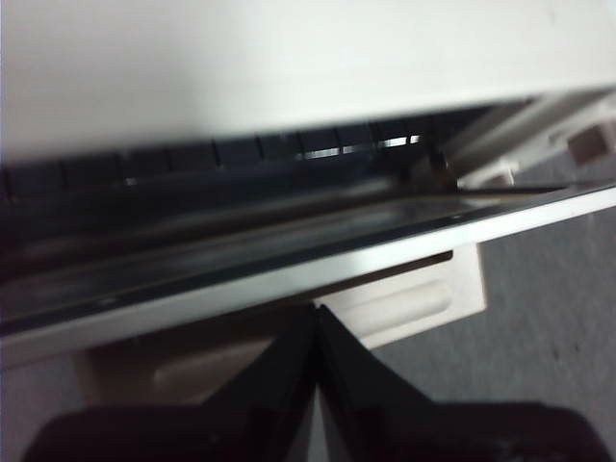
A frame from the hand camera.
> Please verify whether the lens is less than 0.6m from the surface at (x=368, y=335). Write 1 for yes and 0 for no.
1
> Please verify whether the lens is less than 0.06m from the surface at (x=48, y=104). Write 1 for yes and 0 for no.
0
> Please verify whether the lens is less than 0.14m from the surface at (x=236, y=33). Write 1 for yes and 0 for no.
1
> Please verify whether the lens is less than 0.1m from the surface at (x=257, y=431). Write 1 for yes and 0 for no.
1
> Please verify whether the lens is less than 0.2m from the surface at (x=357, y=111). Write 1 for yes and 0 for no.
1
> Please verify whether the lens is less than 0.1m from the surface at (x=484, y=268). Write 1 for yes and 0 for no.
0
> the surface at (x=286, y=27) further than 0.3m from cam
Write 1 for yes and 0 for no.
0
